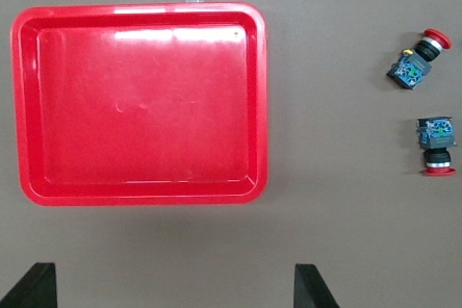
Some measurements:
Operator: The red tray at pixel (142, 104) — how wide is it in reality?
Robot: That'd be about 32.9cm.
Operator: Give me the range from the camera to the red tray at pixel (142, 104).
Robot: I'd estimate 55.4cm.
